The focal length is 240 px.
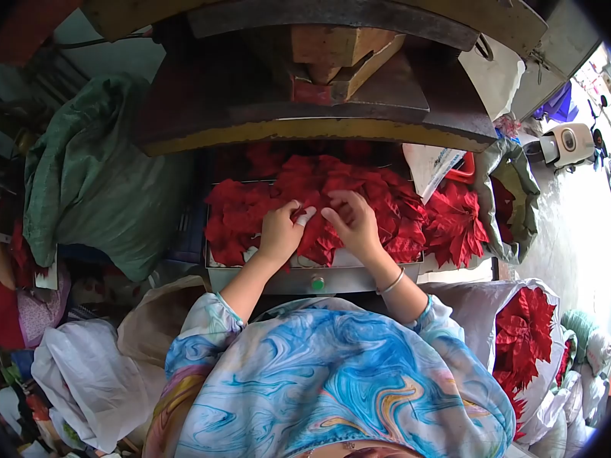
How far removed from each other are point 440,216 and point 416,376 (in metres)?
0.398

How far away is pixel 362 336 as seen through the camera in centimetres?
27.6

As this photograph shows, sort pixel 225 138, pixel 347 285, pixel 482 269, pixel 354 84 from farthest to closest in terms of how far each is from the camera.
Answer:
pixel 482 269
pixel 347 285
pixel 225 138
pixel 354 84

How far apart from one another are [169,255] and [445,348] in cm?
73.3

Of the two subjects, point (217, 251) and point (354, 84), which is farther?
point (217, 251)

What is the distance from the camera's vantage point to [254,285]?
1.244 ft

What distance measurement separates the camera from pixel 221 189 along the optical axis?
503 millimetres

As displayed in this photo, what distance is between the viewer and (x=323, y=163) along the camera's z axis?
1.645 feet

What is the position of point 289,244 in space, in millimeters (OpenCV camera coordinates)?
(-28, 28, 403)

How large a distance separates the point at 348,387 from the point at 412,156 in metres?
0.500

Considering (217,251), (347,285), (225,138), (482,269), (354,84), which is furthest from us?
(482,269)

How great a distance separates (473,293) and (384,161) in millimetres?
419

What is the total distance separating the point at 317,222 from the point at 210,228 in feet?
0.811

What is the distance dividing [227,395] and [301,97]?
0.313m

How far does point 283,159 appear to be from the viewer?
517 millimetres

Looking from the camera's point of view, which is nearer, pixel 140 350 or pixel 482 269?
pixel 140 350

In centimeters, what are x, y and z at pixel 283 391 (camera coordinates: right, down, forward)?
(-2.2, 18.0, 21.3)

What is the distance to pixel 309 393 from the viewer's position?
208mm

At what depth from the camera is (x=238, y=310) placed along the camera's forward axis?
0.355m

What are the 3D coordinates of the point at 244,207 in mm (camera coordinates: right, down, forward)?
(-132, -46, 494)

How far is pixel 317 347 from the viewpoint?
0.280 meters

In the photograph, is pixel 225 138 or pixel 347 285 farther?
pixel 347 285

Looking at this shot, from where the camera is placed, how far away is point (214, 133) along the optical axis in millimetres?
235
